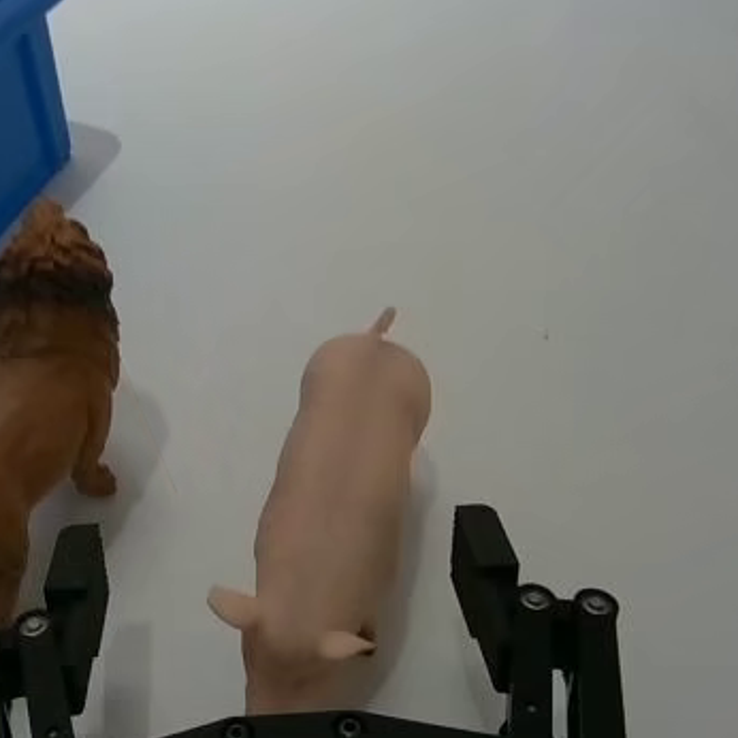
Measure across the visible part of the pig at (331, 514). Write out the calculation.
Actual size ≈ 3.0 cm
Edges: (268, 498), (406, 533)
Size in pixels = √((406 - 268)² + (533 - 498)²) = 142 px
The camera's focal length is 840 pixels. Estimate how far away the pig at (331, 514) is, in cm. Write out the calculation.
Distance = focal length × actual size / size in pixels = 840 × 3.0 / 142 = 17.7 cm
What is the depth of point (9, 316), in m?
0.180
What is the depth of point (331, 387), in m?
0.187
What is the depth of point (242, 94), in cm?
35.3
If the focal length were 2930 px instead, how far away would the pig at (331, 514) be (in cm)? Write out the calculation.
Distance = focal length × actual size / size in pixels = 2930 × 3.0 / 142 = 61.9 cm
